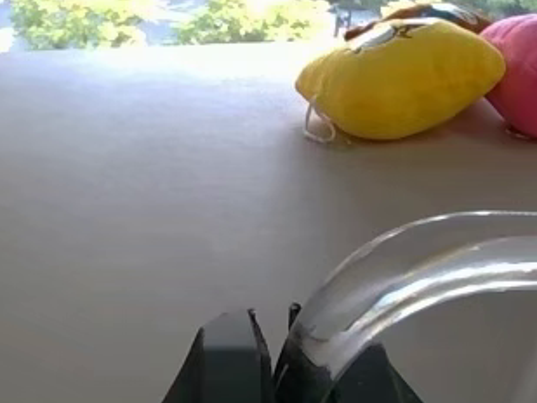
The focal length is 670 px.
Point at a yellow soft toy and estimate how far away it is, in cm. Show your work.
Pixel: (384, 87)
Opposite edges: (327, 120), (475, 35)
Size in the image = sqrt((475 - 327)^2 + (120 - 35)^2) = 171 px
Actual size ≈ 8.4 cm
Depth = focal length * actual size / size in the image = 670 * 8.4 / 171 = 32.9 cm
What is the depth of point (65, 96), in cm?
40.3
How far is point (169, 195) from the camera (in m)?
0.288
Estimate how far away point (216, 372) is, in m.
0.077
